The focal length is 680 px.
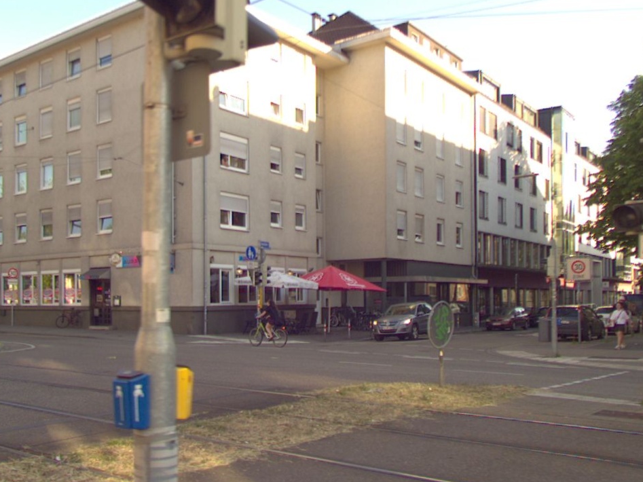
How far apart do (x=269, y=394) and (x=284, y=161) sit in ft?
86.3

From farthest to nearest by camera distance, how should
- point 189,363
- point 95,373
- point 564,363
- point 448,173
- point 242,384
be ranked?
1. point 448,173
2. point 564,363
3. point 189,363
4. point 95,373
5. point 242,384

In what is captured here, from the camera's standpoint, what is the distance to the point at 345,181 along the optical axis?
129ft

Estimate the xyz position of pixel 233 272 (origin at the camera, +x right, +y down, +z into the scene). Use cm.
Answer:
(-413, 143, 3154)

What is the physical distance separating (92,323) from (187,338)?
7.13 metres

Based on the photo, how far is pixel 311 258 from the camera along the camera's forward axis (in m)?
36.8

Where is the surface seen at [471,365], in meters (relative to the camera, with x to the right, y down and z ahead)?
(3.75, 3.06, 17.49)

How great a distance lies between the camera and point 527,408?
887 cm

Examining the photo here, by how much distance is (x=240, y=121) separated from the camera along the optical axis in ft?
8.43

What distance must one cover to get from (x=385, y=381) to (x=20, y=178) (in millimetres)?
32085

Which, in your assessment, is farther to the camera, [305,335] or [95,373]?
[305,335]

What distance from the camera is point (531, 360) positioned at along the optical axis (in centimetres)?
1988

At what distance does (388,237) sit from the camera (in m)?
37.8

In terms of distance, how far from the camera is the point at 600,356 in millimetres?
20678

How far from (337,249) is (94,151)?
570 inches

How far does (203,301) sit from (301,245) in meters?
8.16

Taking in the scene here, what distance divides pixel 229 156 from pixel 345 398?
23727 millimetres

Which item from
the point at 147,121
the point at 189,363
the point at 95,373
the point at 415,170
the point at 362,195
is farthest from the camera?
the point at 415,170

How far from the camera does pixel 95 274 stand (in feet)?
106

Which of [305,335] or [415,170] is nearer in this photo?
[305,335]

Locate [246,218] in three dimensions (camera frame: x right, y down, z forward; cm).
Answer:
(-367, -105, 3258)

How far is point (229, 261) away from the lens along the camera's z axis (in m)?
31.4

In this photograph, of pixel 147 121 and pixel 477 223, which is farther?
pixel 477 223
